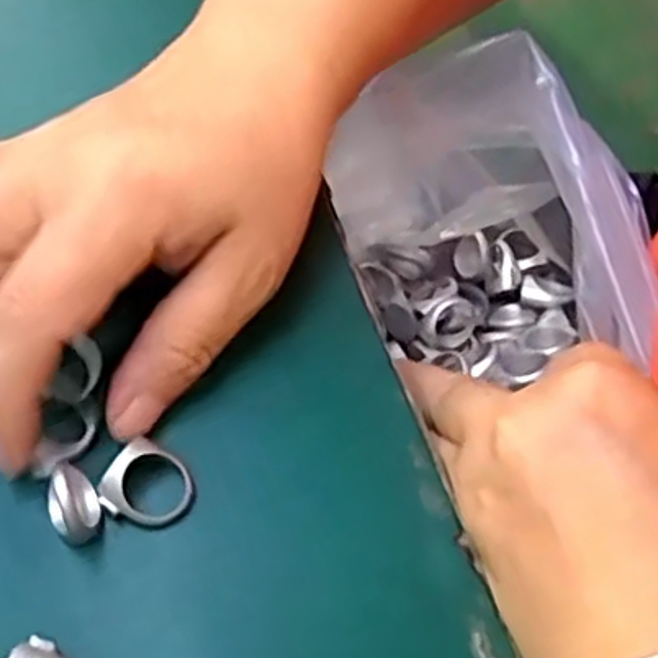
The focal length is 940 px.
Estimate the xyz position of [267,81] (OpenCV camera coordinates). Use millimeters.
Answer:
(-17, -65, 255)

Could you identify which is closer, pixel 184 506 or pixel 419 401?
pixel 184 506

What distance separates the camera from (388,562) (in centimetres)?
24.3

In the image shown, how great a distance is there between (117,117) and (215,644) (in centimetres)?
13.7

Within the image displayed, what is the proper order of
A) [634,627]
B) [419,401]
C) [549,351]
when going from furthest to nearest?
[549,351], [419,401], [634,627]

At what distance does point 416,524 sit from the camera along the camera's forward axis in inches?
9.74

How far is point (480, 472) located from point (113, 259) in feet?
0.35

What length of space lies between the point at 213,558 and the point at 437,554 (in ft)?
0.19

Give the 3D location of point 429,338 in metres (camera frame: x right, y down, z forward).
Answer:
(0.039, 0.004, 0.367)

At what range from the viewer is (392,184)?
381 millimetres

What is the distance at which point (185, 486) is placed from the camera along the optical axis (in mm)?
246

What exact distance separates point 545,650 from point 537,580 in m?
0.02

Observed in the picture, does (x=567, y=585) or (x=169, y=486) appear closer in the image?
(x=567, y=585)

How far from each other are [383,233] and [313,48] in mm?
124

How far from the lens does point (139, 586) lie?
0.24m

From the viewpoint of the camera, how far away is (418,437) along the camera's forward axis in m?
0.26

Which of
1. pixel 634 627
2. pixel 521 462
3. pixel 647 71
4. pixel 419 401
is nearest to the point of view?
pixel 634 627

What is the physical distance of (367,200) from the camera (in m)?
0.38

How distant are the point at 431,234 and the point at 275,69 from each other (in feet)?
0.44

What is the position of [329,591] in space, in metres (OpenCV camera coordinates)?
(0.000, 0.068, 0.240)

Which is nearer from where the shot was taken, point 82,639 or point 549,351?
point 82,639

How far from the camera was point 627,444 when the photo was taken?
21.7cm

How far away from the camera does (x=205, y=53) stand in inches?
10.44
